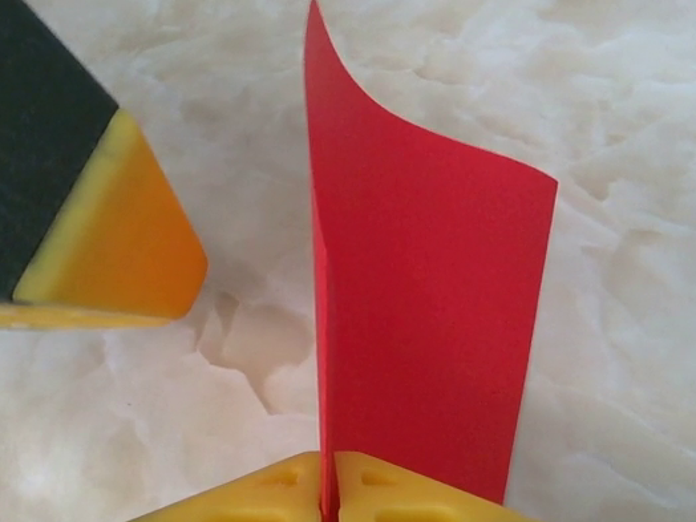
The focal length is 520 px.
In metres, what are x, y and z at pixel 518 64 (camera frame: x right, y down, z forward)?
(0.060, -0.069, 0.187)

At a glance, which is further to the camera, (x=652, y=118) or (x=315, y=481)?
(x=652, y=118)

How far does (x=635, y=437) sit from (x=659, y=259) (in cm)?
4.8

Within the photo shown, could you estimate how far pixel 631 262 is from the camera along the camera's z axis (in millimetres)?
139

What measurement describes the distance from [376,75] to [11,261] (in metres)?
0.16

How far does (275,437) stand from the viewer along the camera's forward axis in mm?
137

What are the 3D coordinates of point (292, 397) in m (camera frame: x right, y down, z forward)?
(-0.015, 0.038, 0.142)

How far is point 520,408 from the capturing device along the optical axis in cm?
12.6

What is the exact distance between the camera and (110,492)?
0.459 feet

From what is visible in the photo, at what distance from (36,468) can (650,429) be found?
0.543 ft

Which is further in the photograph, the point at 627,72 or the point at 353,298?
the point at 627,72

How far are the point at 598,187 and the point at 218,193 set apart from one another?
125 mm

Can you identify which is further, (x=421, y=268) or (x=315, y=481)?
(x=421, y=268)

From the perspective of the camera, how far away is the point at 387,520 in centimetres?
6.9

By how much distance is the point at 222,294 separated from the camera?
0.17 m

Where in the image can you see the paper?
[421,315]

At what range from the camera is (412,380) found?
0.441 feet

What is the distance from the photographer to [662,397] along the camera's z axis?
0.12m
